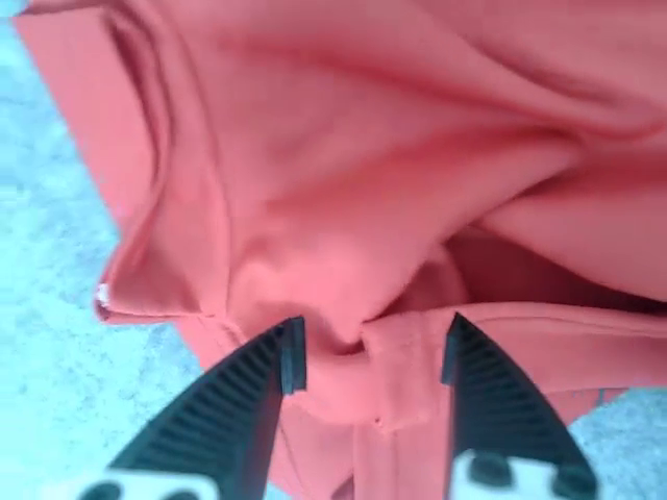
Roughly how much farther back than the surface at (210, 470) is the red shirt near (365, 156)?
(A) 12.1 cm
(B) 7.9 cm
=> B
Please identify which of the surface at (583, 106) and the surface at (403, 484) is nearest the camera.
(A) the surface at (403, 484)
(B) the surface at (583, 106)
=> B
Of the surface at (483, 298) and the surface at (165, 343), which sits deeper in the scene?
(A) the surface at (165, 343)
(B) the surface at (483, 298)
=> A
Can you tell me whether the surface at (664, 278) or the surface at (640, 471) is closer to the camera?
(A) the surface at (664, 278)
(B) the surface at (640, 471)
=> A
